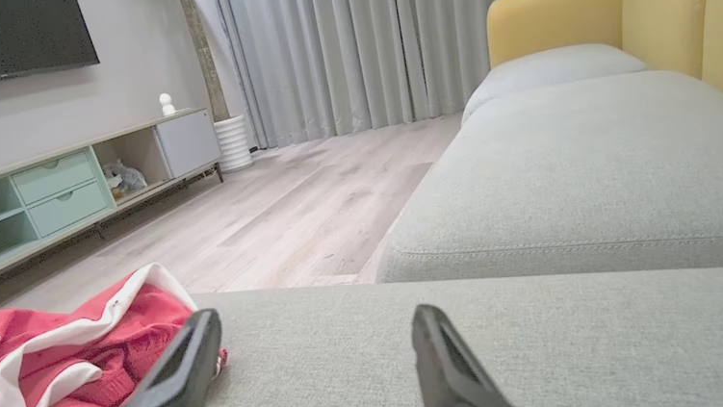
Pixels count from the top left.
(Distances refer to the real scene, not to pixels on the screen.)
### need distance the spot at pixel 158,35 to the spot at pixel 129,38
0.279 m

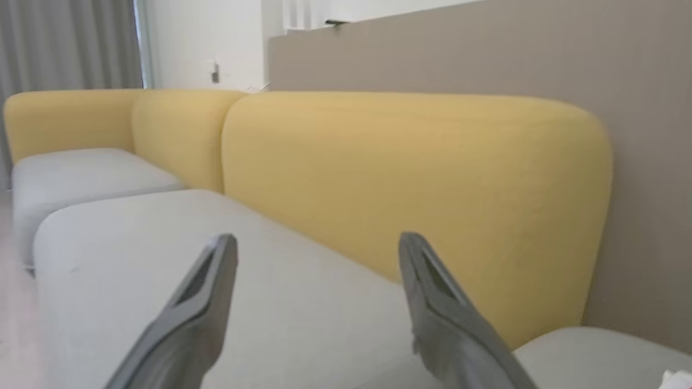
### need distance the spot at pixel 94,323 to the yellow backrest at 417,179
0.587 m

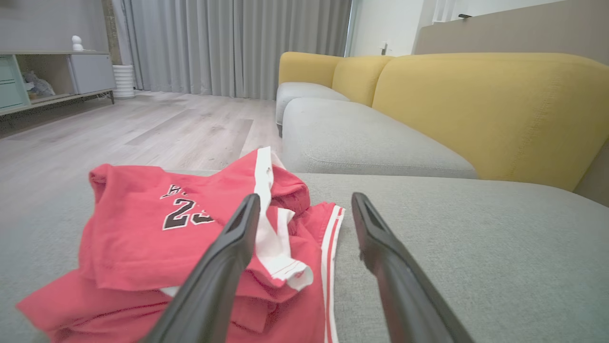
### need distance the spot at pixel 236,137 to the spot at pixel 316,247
1.648 m

